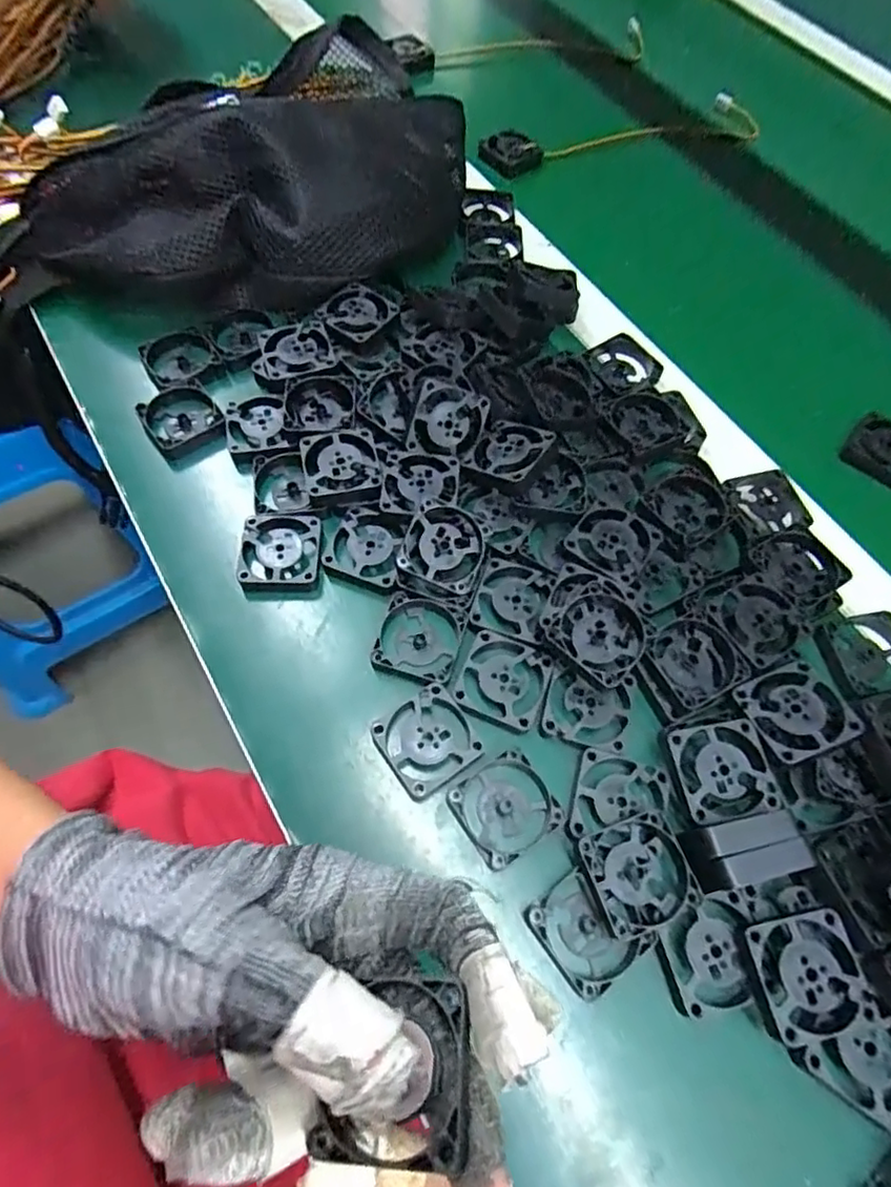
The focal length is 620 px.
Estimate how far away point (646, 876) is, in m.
0.250
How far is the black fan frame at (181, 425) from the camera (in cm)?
36.5
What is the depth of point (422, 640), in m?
0.302
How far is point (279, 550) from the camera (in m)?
0.319
